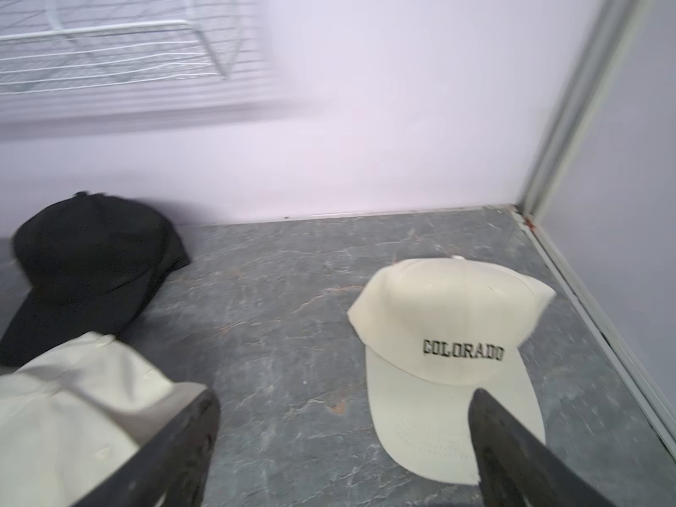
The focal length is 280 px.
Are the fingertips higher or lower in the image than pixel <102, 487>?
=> Higher.
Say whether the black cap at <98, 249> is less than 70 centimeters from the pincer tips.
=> Yep.
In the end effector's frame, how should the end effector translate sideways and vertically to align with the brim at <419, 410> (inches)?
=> Right: 3.2 inches, down: 7.5 inches.
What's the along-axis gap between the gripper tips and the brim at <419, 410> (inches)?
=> 5.3 inches.
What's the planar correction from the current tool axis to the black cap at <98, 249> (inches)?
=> Left: 12.3 inches, down: 3.0 inches.
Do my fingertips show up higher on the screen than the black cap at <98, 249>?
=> Nope.
